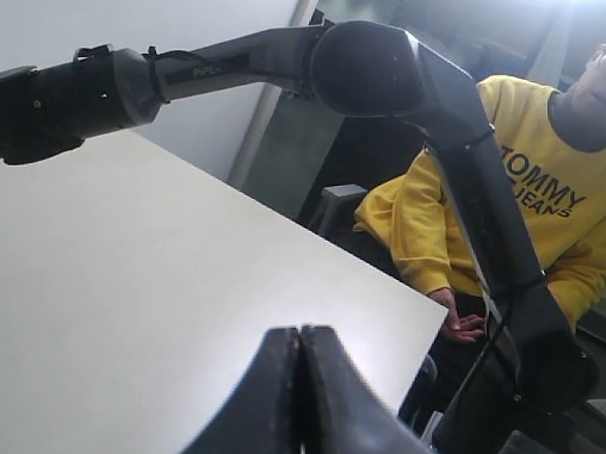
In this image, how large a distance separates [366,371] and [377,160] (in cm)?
140.4

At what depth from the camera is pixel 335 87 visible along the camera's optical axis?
420mm

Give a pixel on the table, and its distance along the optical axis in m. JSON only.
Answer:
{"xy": [94, 288], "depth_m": 0.578}

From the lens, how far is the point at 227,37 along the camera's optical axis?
4.320 ft

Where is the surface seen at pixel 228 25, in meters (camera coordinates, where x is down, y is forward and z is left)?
(-0.449, 1.297, 0.166)

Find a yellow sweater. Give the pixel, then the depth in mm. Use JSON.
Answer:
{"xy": [535, 204], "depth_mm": 1207}

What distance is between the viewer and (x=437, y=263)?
1.12 metres

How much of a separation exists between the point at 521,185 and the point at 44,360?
3.282 feet

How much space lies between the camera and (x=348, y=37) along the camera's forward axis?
1.362 feet

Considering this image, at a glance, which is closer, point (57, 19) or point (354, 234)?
point (57, 19)

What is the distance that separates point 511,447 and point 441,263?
2.147 ft

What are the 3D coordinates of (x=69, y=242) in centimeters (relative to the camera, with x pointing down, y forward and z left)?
(1.7, 64.0, 25.4)

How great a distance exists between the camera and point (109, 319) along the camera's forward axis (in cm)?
54.2

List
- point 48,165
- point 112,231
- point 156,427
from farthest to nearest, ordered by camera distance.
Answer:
point 48,165
point 112,231
point 156,427

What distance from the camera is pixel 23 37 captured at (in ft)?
2.75

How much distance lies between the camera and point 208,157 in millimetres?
1516

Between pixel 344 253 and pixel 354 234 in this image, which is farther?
pixel 354 234

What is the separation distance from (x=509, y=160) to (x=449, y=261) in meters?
0.24

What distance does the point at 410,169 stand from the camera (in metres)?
1.28
